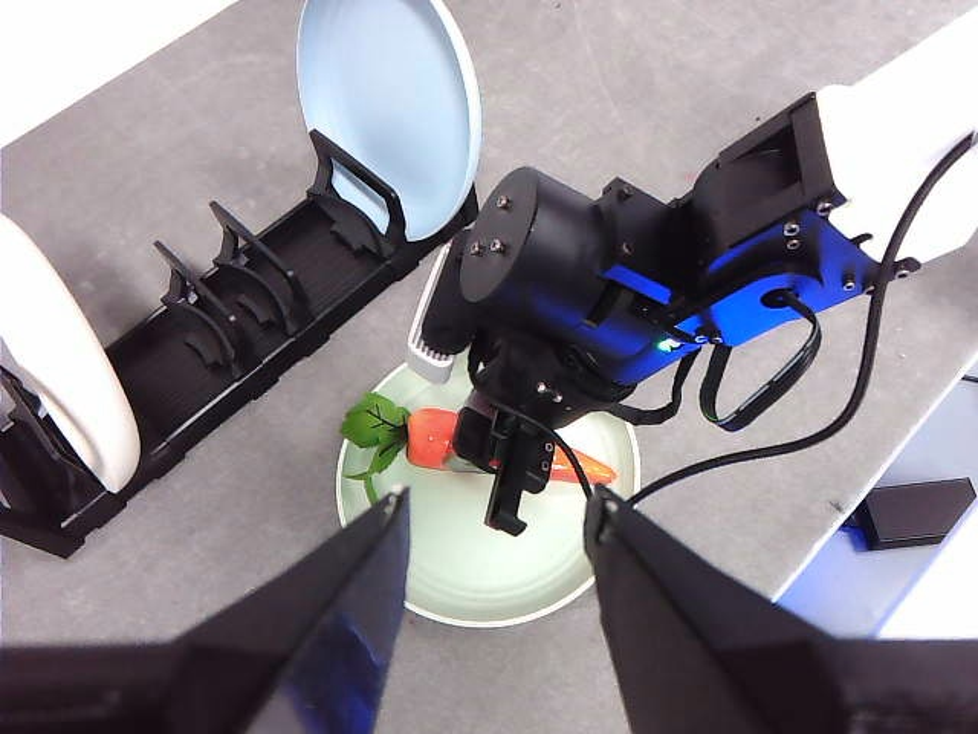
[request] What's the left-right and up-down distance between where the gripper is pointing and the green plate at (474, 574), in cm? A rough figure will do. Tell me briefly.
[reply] It needs 2 cm to the left and 21 cm down.
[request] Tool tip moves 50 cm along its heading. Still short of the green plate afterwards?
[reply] No.
